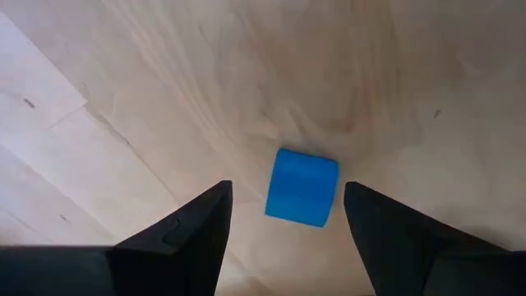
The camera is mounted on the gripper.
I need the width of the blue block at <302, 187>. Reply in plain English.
Something like 2.9 cm.
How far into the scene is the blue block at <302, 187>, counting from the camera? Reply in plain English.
11.6 cm.
